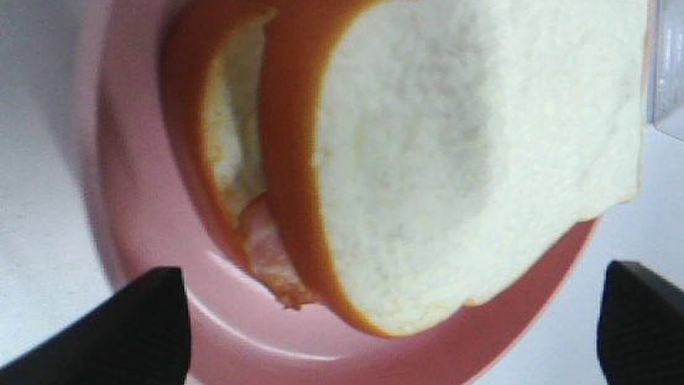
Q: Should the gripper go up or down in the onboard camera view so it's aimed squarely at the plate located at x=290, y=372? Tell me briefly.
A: Needs to go down.
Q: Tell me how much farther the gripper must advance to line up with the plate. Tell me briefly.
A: Around 5.1 centimetres to go.
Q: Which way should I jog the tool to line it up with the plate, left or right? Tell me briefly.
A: Hmm, left.
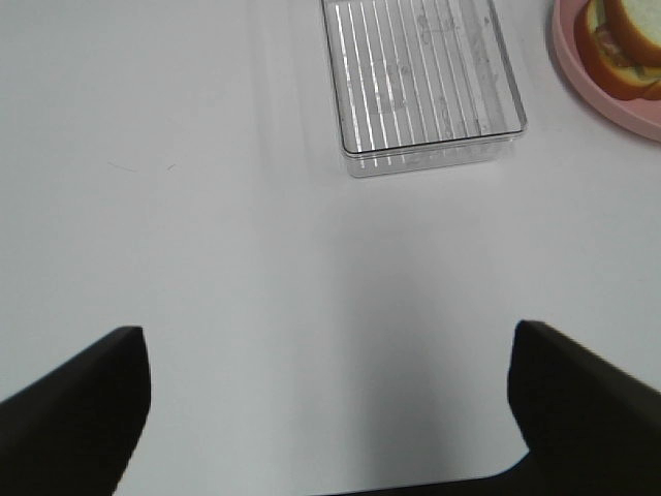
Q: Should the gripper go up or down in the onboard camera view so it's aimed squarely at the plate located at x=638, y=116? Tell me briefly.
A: Needs to go up.
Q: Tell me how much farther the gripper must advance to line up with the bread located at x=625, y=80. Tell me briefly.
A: Around 30.8 centimetres to go.
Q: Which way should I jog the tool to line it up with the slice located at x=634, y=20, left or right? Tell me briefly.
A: Hmm, right.
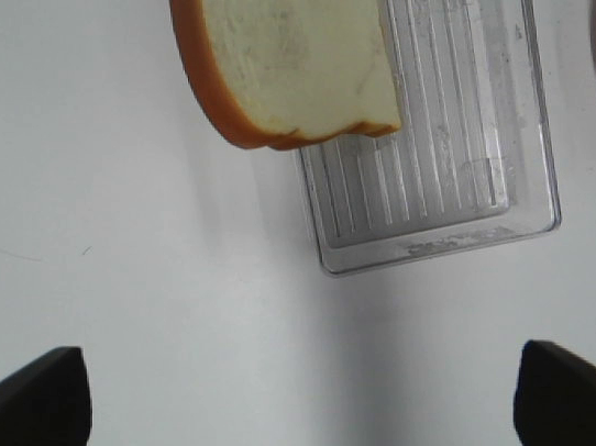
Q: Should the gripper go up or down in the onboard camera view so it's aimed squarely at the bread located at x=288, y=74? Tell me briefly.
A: Needs to go up.
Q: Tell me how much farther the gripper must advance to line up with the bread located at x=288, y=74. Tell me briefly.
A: Around 15.7 centimetres to go.
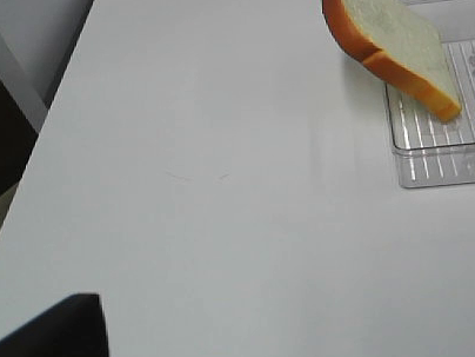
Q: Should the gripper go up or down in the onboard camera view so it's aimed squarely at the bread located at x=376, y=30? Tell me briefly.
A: Needs to go up.
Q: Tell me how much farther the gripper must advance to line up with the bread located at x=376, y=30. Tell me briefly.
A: Around 35.0 centimetres to go.
